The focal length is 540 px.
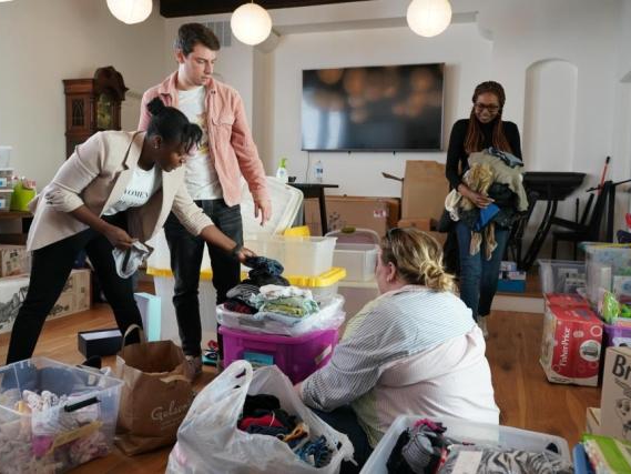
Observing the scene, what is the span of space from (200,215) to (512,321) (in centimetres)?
229

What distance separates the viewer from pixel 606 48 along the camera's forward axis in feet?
14.7

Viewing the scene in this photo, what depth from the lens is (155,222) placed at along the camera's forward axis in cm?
189

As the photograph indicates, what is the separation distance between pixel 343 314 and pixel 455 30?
13.2ft

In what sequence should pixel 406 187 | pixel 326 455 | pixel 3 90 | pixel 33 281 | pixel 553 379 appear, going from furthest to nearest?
pixel 406 187, pixel 3 90, pixel 553 379, pixel 33 281, pixel 326 455

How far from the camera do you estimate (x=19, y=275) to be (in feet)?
10.4

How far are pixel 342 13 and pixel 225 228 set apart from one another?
12.0ft

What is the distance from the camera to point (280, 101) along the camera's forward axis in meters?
5.65

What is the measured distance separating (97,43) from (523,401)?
4.20 metres

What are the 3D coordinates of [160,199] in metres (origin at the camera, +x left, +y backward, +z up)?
(0.54, -1.89, 0.13)

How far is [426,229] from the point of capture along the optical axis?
445 cm

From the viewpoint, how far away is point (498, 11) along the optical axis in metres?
4.67

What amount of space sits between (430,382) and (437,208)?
12.3 feet

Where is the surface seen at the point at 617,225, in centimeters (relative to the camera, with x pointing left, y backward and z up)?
(-239, -426, 9)

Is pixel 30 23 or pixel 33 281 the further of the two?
pixel 30 23

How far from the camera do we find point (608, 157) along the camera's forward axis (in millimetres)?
4547

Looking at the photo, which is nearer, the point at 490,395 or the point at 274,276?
the point at 490,395

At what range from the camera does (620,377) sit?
124cm

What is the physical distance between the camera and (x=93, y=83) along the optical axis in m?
4.06

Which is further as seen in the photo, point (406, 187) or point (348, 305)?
point (406, 187)

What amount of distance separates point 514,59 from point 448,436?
434cm

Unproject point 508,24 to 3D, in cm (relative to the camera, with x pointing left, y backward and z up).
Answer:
(-168, -466, 184)

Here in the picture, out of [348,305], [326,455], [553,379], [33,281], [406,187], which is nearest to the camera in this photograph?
[326,455]
